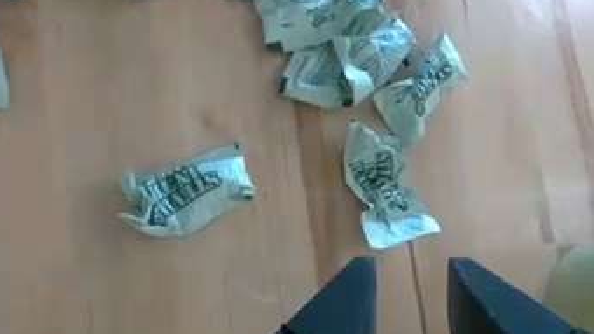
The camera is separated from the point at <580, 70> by 303 millimetres.
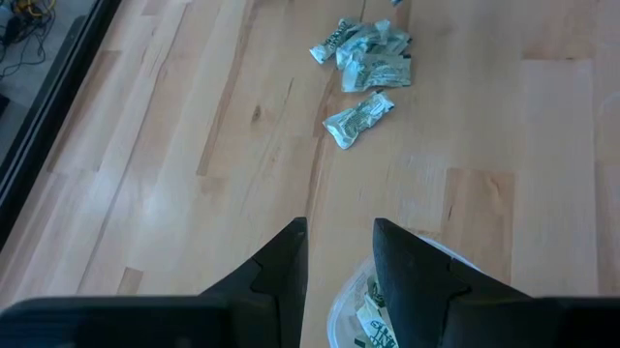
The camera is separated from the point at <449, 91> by 244 millimetres.
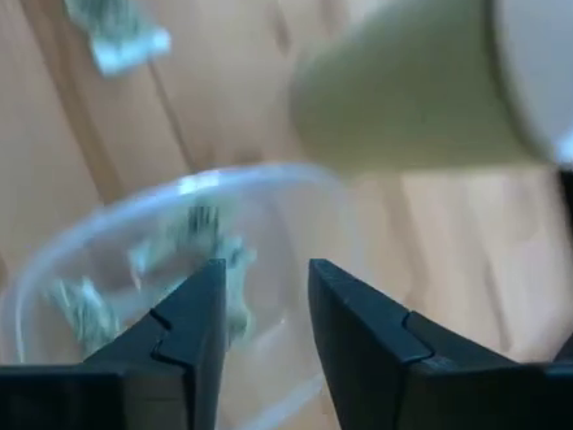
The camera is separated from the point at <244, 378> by 215 millimetres.
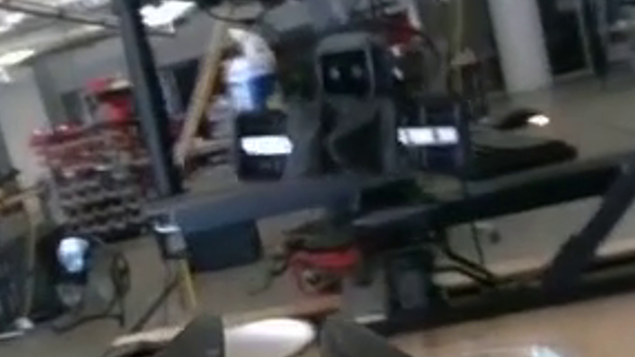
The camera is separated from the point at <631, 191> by 713 millimetres.
